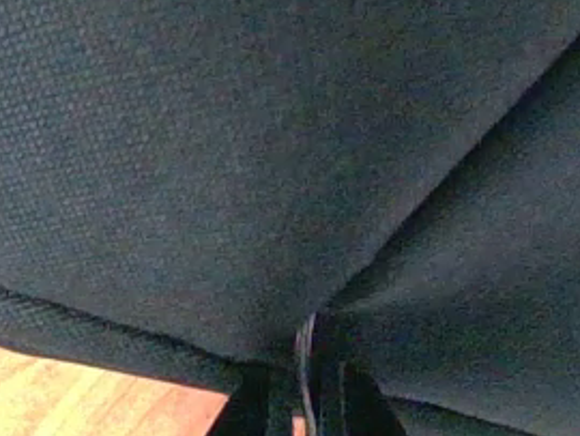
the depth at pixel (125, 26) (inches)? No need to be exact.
About 4 inches.

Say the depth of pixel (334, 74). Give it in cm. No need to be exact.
Close to 10 centimeters.

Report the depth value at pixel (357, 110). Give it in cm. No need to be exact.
Roughly 11 centimeters.

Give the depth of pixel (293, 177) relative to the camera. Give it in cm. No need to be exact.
The depth is 11 centimeters.

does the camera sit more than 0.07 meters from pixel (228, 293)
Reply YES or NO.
YES.

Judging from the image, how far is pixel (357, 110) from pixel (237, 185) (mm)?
Straight line: 19 millimeters.

